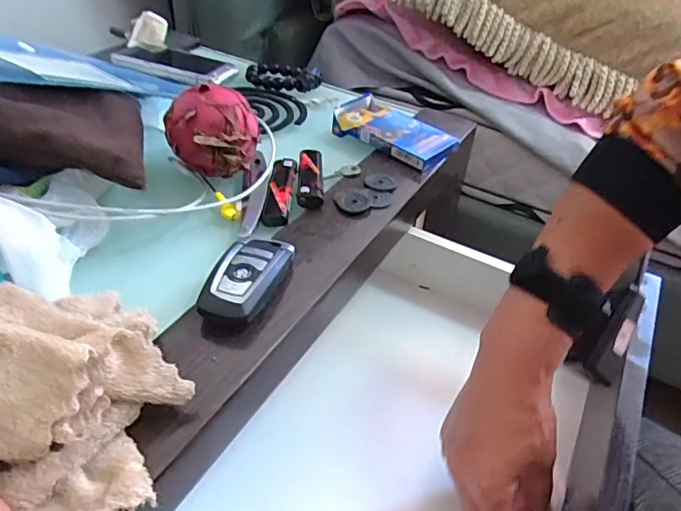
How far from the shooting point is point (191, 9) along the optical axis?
752 millimetres

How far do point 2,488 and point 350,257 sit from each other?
222 mm

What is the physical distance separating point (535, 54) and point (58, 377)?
25.56 inches

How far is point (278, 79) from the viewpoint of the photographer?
0.571 meters

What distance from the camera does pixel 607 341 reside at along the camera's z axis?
0.354 m

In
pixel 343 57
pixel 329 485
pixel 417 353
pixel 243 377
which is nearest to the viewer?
pixel 243 377

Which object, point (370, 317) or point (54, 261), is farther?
point (370, 317)

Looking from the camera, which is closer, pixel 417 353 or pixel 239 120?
pixel 239 120

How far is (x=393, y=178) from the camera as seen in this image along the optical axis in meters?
0.443

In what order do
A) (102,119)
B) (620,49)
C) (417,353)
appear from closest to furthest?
1. (102,119)
2. (417,353)
3. (620,49)

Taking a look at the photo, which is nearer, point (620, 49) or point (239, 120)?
point (239, 120)

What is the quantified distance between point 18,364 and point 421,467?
12.20 inches

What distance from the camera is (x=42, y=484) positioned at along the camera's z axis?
21.6cm

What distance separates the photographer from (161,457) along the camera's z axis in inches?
9.64

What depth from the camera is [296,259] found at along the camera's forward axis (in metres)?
0.354

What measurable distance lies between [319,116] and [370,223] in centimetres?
18.4

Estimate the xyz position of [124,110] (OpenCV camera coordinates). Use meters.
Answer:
(-0.161, -0.108, 0.399)

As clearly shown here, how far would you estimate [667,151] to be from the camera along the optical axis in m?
0.307

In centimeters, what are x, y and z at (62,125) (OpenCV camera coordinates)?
(-16.9, -7.9, 32.7)

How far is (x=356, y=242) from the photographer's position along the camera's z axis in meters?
0.370

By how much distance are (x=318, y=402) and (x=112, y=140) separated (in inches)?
10.32

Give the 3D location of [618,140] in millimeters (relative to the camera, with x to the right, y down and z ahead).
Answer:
(174, -72, 323)

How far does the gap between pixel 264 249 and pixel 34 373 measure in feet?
0.492
